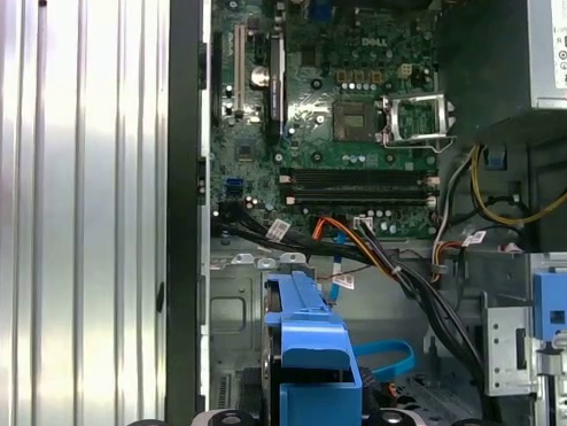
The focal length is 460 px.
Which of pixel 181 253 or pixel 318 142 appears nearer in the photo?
pixel 181 253

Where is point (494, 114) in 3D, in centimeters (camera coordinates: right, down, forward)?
(17.6, -8.3, 38.2)

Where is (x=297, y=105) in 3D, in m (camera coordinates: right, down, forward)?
(0.014, -0.109, 0.459)

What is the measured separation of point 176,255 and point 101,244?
19.9 centimetres

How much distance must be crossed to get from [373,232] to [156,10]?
12.58 inches

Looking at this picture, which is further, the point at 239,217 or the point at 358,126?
the point at 358,126

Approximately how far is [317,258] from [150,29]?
29.2 cm

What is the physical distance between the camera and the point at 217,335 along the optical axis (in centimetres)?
45.0

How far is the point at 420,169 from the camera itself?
46.8 centimetres

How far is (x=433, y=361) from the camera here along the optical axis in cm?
47.1

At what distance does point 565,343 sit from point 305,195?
0.789 feet

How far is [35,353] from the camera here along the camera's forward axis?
1.428 feet

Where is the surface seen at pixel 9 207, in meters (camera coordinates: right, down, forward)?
(-0.270, -0.006, 0.440)

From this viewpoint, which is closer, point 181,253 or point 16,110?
point 181,253

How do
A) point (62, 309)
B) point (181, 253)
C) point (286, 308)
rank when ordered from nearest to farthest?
point (286, 308) → point (181, 253) → point (62, 309)

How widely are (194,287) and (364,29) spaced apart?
33.3 centimetres

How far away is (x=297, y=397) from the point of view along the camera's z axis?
116 millimetres

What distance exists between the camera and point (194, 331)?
0.926 ft

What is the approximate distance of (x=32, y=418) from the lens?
43.1cm

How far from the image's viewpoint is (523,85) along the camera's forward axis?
0.34 meters

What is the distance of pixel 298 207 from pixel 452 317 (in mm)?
171

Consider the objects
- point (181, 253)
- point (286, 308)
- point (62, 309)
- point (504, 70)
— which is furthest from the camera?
point (62, 309)

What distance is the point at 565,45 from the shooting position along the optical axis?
0.34 meters
